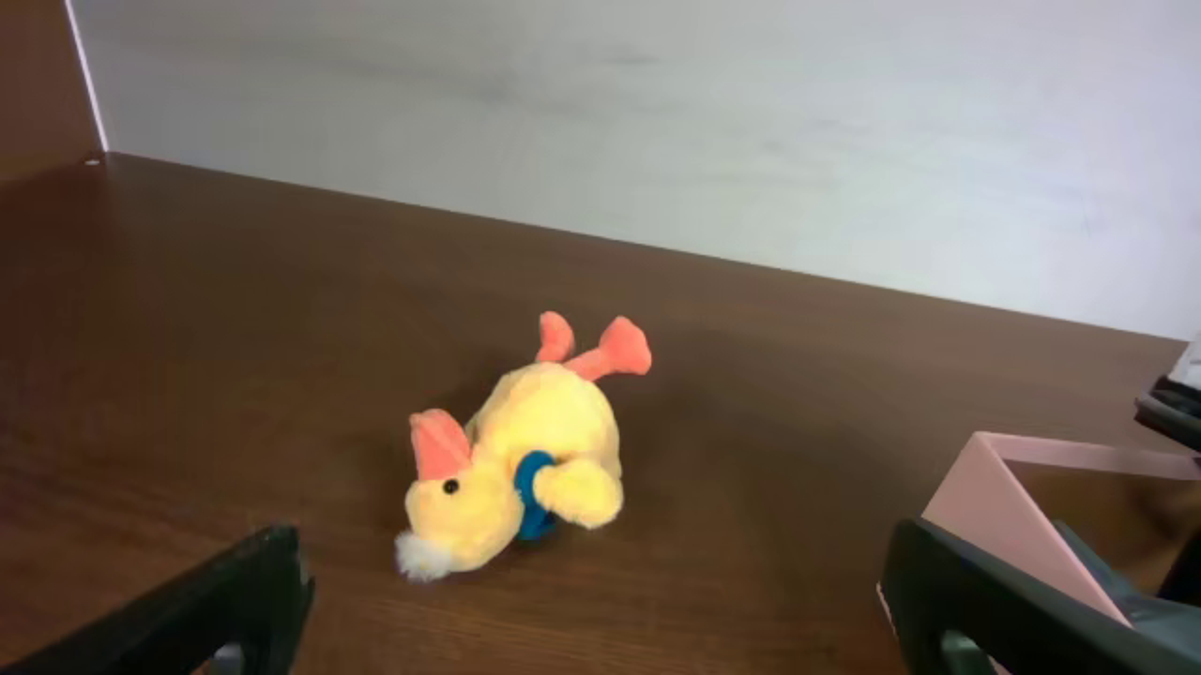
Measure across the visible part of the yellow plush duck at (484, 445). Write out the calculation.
True span ~ 9.6 cm
Opposite edges: (412, 437), (619, 460)
Apparent span = sqrt((619 - 412)**2 + (460 - 437)**2) = 208 px
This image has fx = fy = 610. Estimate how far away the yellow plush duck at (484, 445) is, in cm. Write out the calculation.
Depth = focal length * true span / apparent span = 610 * 9.6 / 208 = 28.2 cm
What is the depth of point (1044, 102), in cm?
52.3
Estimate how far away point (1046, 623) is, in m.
0.063
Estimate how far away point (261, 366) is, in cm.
37.2
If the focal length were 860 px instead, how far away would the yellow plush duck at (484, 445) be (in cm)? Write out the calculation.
Depth = focal length * true span / apparent span = 860 * 9.6 / 208 = 39.7 cm
